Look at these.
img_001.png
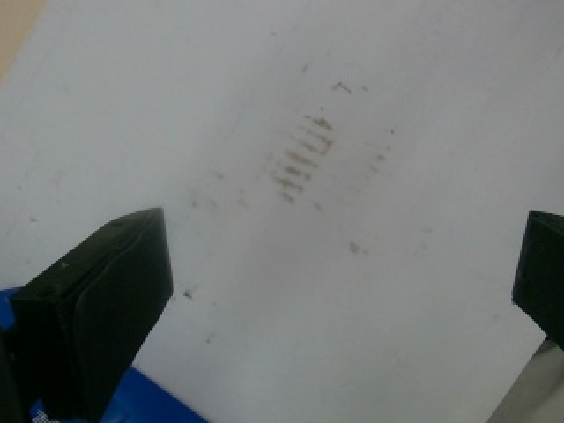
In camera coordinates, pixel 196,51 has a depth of 32 centimetres.
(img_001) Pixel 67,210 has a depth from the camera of 34 centimetres.
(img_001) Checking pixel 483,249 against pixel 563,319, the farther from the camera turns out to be pixel 483,249.
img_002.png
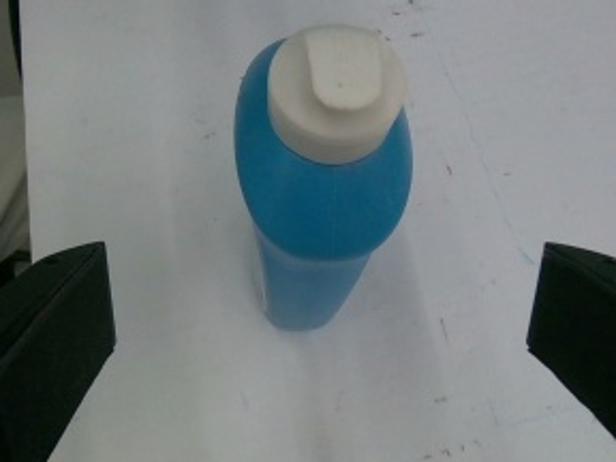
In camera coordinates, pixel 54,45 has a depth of 33 centimetres.
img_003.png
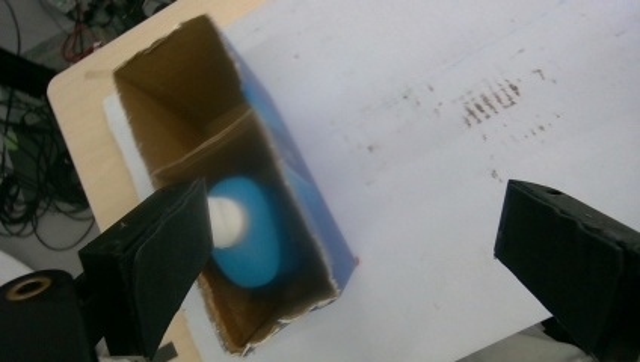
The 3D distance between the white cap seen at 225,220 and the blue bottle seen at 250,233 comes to 2 centimetres.
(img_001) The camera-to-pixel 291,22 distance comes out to 31 centimetres.
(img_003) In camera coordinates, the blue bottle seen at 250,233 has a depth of 23 centimetres.
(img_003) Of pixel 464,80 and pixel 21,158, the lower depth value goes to pixel 464,80.
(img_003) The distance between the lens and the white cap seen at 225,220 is 21 centimetres.
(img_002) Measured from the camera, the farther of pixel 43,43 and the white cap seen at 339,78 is pixel 43,43.
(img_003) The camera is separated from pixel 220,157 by 28 centimetres.
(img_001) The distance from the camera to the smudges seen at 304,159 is 31 centimetres.
